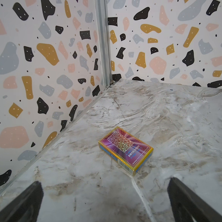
the purple patterned card box seen at (125, 149) horizontal side vs hand	right
remaining TCP advance to the purple patterned card box seen at (125, 149) (millimeters)	116
